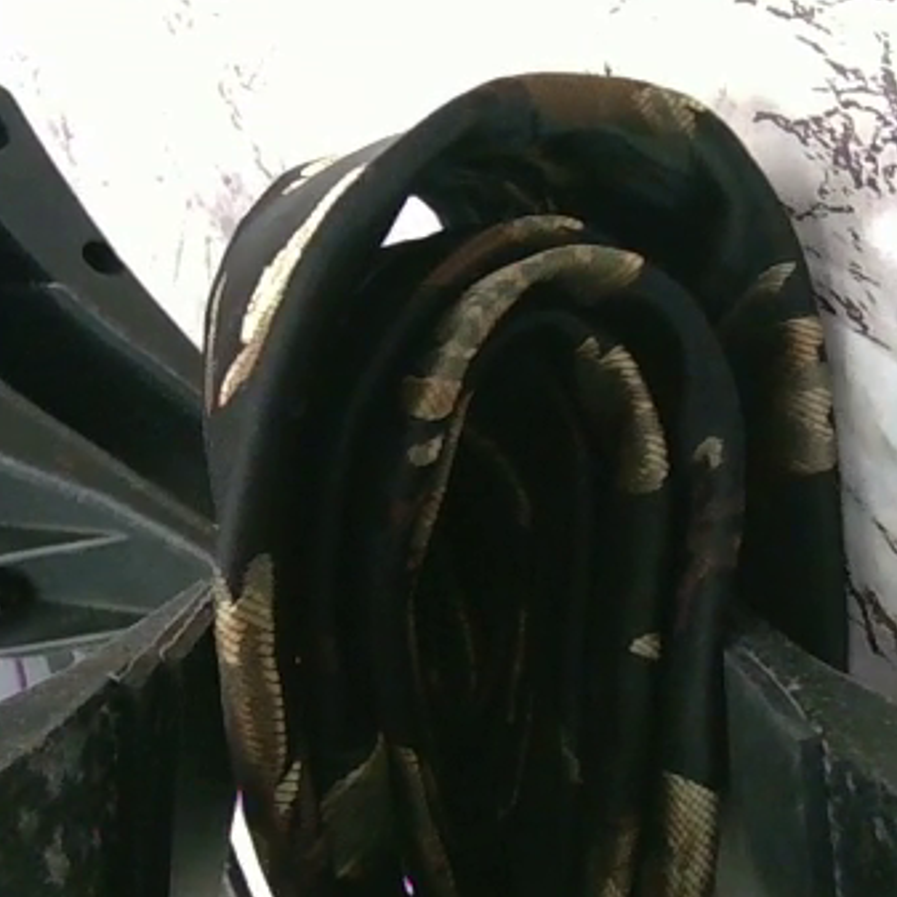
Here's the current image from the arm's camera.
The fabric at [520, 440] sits 34 millimeters from the gripper's fingertips.
